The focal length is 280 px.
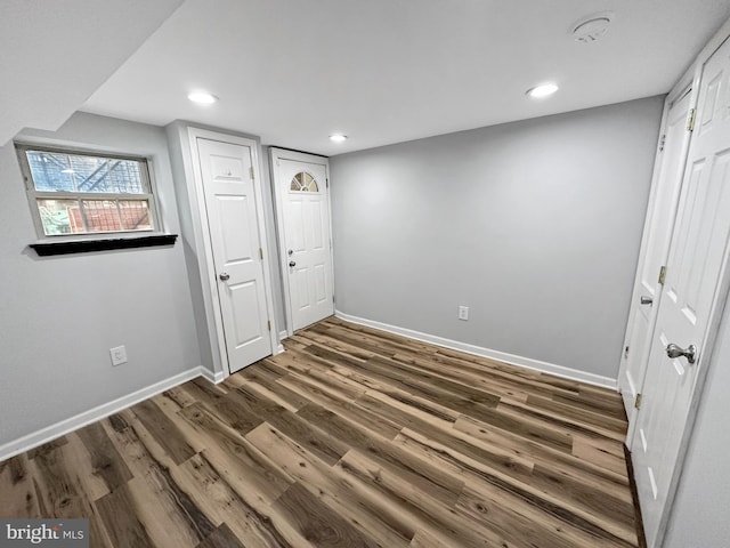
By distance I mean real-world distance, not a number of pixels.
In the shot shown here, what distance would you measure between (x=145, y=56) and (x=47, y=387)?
2.20 m

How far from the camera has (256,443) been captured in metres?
1.85

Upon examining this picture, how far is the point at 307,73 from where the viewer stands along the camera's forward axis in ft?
4.81

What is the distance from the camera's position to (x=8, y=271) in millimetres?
1718

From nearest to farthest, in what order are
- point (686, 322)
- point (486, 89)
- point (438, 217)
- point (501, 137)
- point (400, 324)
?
point (686, 322), point (486, 89), point (501, 137), point (438, 217), point (400, 324)

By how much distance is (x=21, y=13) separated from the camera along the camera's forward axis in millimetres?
661

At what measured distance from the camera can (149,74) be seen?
1415mm

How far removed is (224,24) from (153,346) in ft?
7.84

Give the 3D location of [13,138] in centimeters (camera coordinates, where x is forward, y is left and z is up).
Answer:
(167, 210, 80)

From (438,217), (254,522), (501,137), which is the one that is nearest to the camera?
(254,522)

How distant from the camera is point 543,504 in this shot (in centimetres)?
141

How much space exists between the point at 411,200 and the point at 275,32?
213 cm

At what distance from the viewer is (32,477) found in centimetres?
163

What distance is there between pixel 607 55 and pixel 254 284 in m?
2.93

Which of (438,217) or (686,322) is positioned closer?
(686,322)

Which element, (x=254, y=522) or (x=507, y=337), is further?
(x=507, y=337)

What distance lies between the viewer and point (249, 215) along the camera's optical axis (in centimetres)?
266

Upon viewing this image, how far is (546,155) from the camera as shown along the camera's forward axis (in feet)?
7.45

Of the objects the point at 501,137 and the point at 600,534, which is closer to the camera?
the point at 600,534

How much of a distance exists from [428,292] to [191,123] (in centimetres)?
266

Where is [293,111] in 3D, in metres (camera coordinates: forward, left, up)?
(2.00, 0.51, 1.16)

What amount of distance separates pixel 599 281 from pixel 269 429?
2735 millimetres

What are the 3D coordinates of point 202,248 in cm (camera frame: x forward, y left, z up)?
(236, 137, 22)
